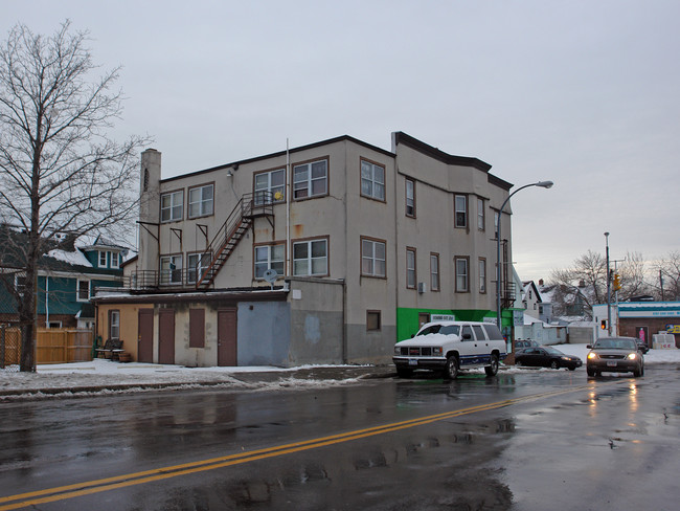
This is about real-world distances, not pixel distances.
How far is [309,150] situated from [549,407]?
18476mm

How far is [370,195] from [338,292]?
5.00 m

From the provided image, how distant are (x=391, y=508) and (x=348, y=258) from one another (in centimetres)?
2165

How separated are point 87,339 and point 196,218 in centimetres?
948

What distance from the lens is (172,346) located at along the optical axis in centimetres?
2825

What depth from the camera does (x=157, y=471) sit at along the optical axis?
6.82 metres

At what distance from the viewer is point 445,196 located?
33.9 metres

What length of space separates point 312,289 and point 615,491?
19.7 metres

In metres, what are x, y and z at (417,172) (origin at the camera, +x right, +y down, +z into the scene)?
(3.93, -4.19, 31.95)

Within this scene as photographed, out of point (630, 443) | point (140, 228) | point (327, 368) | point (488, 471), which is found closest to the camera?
point (488, 471)

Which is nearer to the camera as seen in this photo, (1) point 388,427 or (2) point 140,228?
(1) point 388,427

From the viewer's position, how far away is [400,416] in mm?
11531

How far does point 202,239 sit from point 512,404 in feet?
75.2

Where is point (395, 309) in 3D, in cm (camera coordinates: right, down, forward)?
(263, 253, 2983)

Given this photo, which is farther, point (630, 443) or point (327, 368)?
point (327, 368)

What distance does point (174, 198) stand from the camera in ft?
115

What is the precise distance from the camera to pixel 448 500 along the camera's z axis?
588 centimetres

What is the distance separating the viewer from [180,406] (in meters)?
13.1

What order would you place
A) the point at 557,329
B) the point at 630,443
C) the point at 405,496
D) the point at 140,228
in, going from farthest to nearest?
1. the point at 557,329
2. the point at 140,228
3. the point at 630,443
4. the point at 405,496

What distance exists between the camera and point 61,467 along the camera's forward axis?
23.2ft

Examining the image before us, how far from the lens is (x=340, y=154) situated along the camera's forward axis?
27.6m

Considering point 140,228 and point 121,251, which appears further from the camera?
point 121,251

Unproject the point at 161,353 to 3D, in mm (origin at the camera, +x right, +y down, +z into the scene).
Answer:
(-8049, 4414, 28625)
